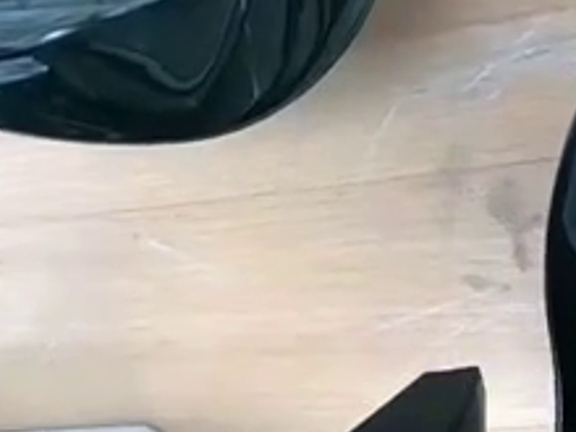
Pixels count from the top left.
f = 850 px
**the spot at pixel x=53, y=409 vs the spot at pixel x=467, y=252, which is further away
a) the spot at pixel x=467, y=252 b) the spot at pixel x=53, y=409**
b)

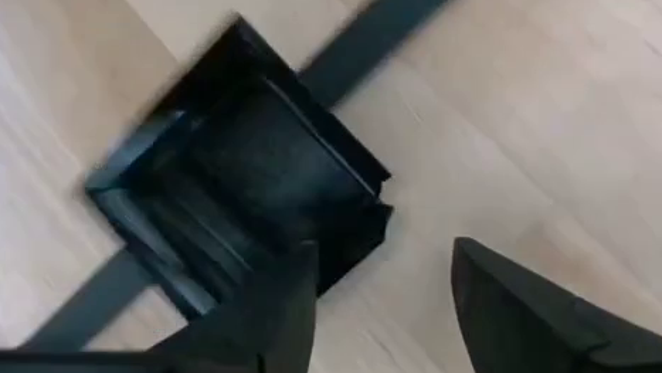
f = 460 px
**the spot at pixel x=489, y=73 vs the spot at pixel x=58, y=338, which is further away
a) the spot at pixel x=489, y=73 b) the spot at pixel x=58, y=338**
b)

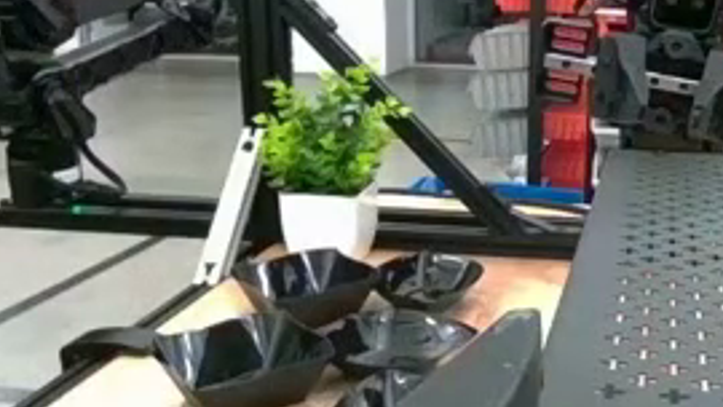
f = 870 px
**the spot at pixel x=574, y=277 vs the spot at pixel x=510, y=68, which is further away
a) the spot at pixel x=574, y=277 b) the spot at pixel x=510, y=68**
b)

